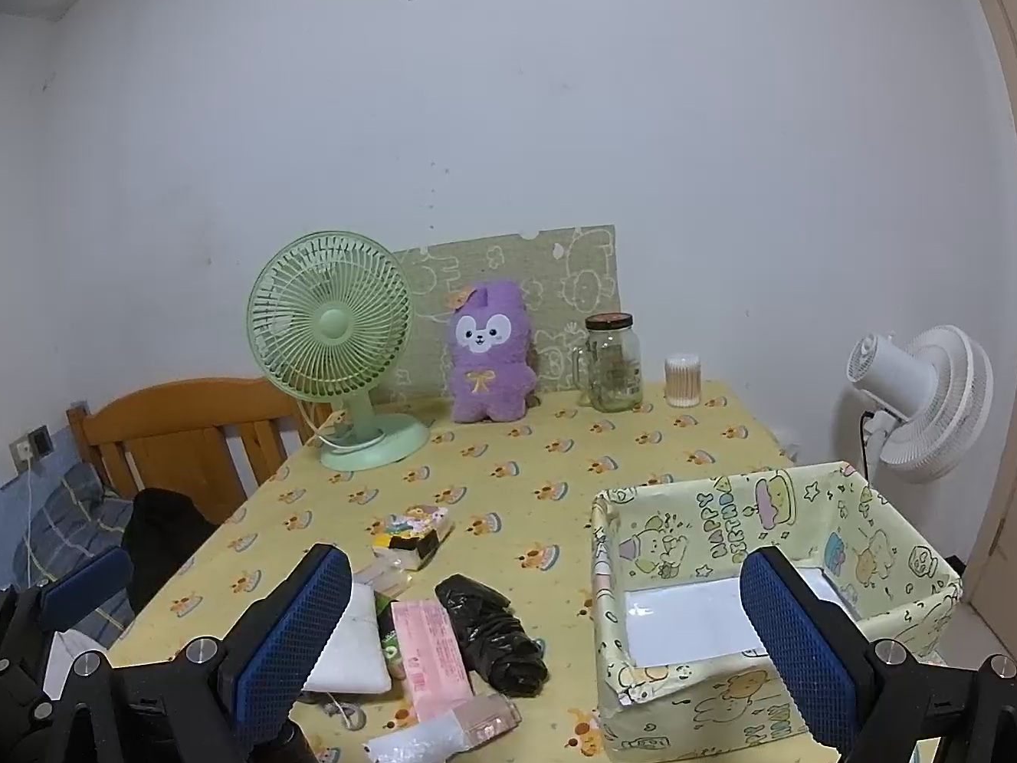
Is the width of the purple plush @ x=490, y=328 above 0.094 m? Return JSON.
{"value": true}
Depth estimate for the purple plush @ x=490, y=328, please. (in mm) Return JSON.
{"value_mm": 709}
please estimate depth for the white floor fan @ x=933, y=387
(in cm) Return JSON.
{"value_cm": 58.6}
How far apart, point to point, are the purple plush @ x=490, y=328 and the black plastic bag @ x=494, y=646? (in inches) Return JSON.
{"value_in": 20.5}
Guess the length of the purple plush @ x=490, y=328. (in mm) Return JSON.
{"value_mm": 223}
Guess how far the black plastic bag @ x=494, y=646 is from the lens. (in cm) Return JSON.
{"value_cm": 27.2}
